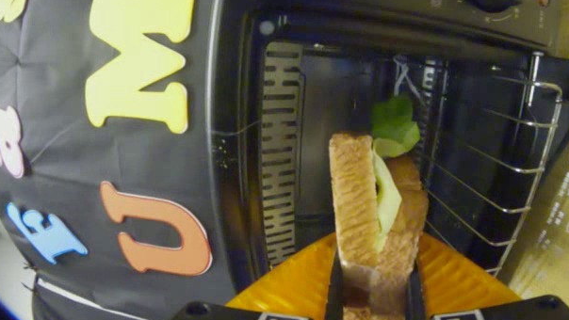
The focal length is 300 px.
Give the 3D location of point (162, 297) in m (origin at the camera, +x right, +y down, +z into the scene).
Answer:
(-0.404, 0.480, 0.759)

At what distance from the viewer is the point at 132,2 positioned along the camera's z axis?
0.554 meters

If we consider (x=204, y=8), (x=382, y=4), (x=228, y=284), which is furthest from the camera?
(x=228, y=284)

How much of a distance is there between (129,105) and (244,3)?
0.646 m

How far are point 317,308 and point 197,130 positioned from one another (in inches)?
23.31

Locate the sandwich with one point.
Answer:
(376, 221)

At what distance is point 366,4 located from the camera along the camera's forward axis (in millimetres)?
90

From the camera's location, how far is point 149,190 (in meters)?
0.678

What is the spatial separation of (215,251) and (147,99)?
0.431 meters

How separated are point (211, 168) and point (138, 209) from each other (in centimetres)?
68.1

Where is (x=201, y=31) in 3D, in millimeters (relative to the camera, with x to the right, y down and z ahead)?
(-193, -291, 568)

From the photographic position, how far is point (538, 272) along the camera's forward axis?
5.64 inches

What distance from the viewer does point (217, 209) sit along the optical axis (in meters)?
0.137

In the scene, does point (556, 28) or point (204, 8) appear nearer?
point (556, 28)

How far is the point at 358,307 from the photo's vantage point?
0.342ft

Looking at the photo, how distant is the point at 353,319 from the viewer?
0.104m

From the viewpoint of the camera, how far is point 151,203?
2.255 feet
